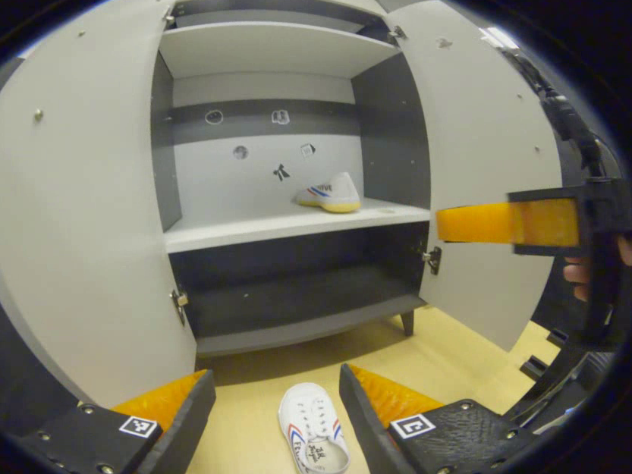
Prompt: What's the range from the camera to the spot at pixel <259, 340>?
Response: About 34.4 centimetres.

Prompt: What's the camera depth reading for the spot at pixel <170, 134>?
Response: About 42.0 centimetres.

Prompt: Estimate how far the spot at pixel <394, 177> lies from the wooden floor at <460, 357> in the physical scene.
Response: About 48.0 centimetres.

